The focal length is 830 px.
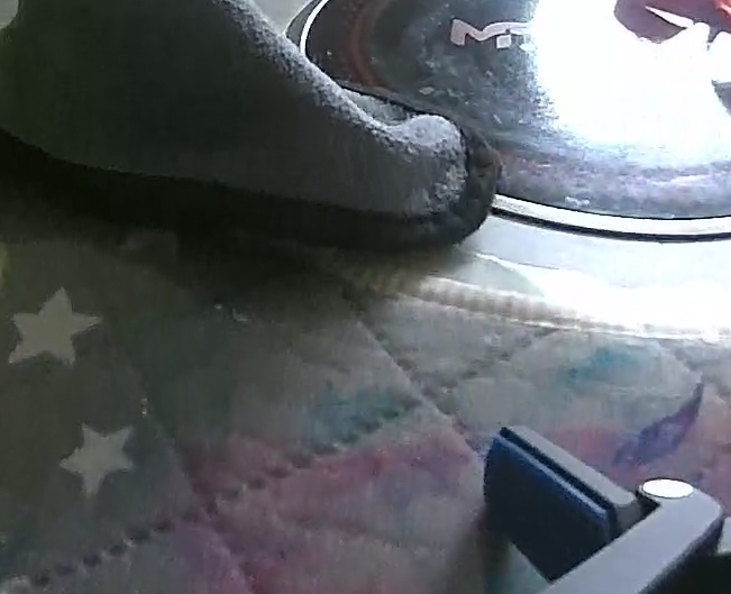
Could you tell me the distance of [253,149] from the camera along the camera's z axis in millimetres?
200

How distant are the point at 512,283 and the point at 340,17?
0.540 feet

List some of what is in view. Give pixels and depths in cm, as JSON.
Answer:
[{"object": "round black hotplate", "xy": [605, 88], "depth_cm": 27.6}]

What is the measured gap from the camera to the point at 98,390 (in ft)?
0.59

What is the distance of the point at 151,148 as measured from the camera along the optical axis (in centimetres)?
21.3

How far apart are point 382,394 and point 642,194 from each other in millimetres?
105

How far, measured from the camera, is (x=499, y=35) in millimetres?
304

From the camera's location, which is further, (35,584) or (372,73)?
(372,73)

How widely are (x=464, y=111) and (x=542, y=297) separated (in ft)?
0.29

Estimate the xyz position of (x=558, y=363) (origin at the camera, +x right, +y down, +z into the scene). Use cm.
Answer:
(4.3, 1.5, 18.3)

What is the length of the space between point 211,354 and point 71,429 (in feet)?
0.12

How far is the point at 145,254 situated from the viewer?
215 millimetres

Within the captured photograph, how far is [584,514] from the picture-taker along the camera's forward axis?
0.358 feet

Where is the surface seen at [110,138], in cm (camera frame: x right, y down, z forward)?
(-6.9, -4.3, 21.8)

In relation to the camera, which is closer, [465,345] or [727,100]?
[465,345]

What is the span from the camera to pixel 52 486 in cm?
16.1

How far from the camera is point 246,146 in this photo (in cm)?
20.1

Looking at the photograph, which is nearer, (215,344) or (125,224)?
(215,344)
